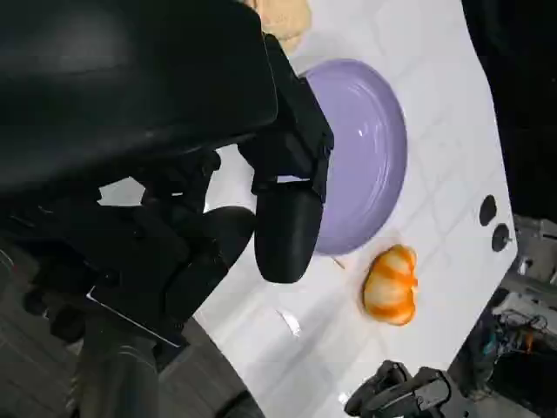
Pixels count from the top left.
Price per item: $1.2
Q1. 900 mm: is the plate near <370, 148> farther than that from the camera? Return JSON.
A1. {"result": false}

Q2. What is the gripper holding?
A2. Nothing visible

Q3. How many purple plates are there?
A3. One

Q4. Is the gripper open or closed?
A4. Nearly closed

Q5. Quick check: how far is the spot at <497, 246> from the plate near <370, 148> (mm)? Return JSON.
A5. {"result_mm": 424}

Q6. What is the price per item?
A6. $1.2

